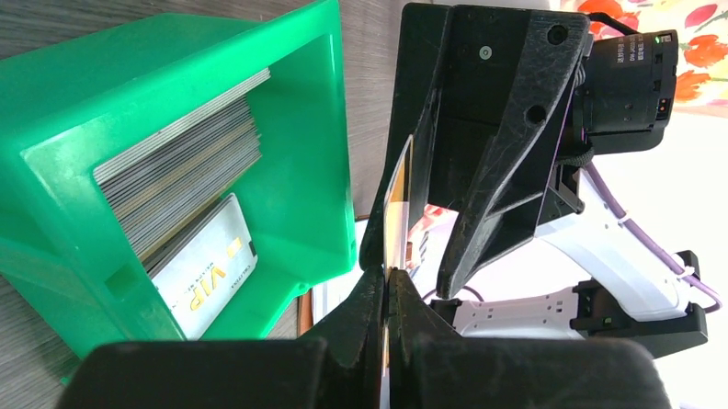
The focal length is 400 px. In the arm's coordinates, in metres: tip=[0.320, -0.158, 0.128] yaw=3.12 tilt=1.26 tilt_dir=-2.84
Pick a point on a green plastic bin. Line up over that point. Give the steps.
Green plastic bin: pixel (85, 126)
Going straight down, the gripper lands at: (382, 270)
Error right in the image: about -0.062 m
Error up in the image: about 0.072 m
Image right, in the arm's axes = (cos(yaw), sin(yaw)) = (cos(3.12), sin(3.12)) = (-1.000, 0.022)
Image up, in the arm's axes = (-sin(yaw), cos(yaw)) = (-0.022, -1.000)
Move = error right * image right + error up * image up = -0.062 * (-1.000, 0.022) + 0.072 * (-0.022, -1.000) = (0.060, -0.073) m
New position = tip + move = (0.320, -0.158) + (0.060, -0.073) = (0.380, -0.231) m
Distance to move = sqrt(0.060^2 + (-0.073)^2) = 0.094 m
Lined up before the move (within 0.02 m)? 0.094 >= 0.02, so no
